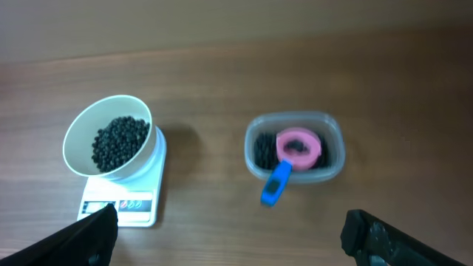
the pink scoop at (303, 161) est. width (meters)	0.07
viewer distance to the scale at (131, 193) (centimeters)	45
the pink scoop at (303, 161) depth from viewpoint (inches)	15
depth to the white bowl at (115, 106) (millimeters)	482
